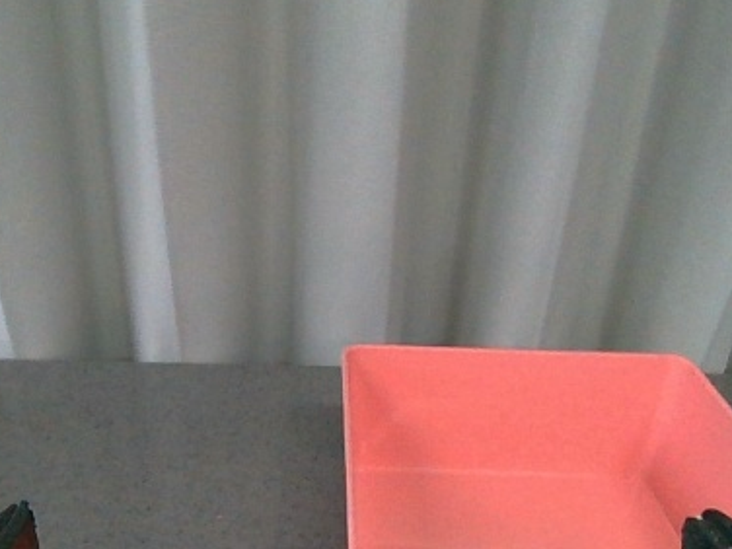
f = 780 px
[request] I need to know: is the spot at pixel [291, 108] over 300 millimetres from the camera? Answer yes or no.
[reply] yes
[request] Would you say the spot at pixel [150, 437] sits under 1000 millimetres away from the camera? Answer yes or no.
[reply] yes
[request] How far away from the viewer does the spot at pixel [292, 143] sit?
[reply] 684 millimetres
[request] Could you estimate how far the spot at pixel [174, 294] is from the camera?
[reply] 697 millimetres
[request] Based on this photo, what's the distance between the spot at pixel [651, 452] and the spot at pixel [292, 143]?
[reply] 382 millimetres
[request] Give me the range from the camera to the spot at pixel [635, 454].
[reply] 598 millimetres
